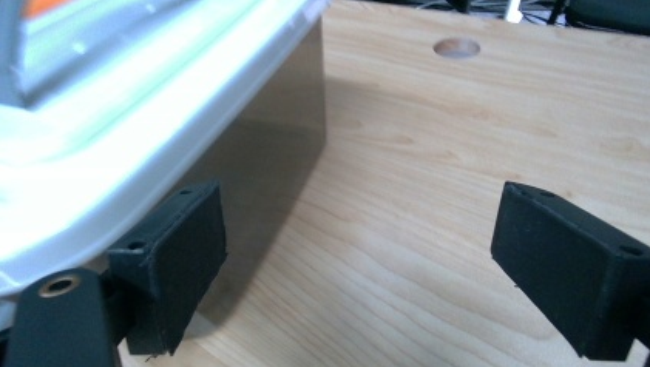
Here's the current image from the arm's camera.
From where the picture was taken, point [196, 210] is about 3.2 inches away.
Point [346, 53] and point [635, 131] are 10.9 inches apart.
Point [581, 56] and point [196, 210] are 15.8 inches apart.
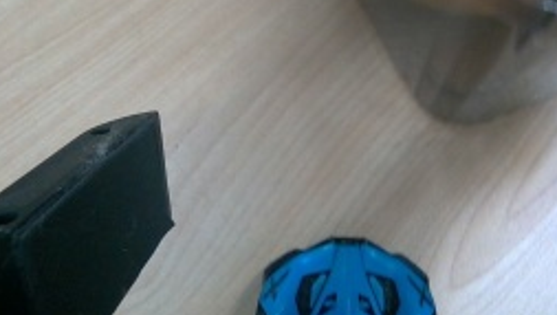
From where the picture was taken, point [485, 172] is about 8.1 inches away.
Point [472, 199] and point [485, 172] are 0.6 inches apart.
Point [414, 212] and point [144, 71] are 5.7 inches apart.
